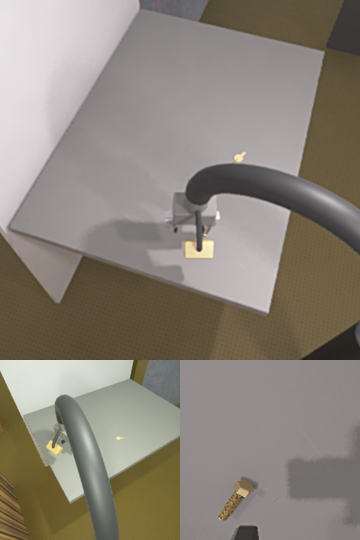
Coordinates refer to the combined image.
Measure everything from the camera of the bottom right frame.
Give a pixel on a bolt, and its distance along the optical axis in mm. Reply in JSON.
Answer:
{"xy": [242, 491], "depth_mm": 142}

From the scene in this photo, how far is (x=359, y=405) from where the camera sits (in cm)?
12.4

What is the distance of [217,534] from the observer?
0.17 metres

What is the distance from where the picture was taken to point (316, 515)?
159 millimetres

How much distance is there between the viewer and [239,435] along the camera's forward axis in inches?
5.41

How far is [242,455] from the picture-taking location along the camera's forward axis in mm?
143

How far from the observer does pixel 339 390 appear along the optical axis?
12.1cm

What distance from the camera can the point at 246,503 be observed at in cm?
15.8

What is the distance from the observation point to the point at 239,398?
0.421ft
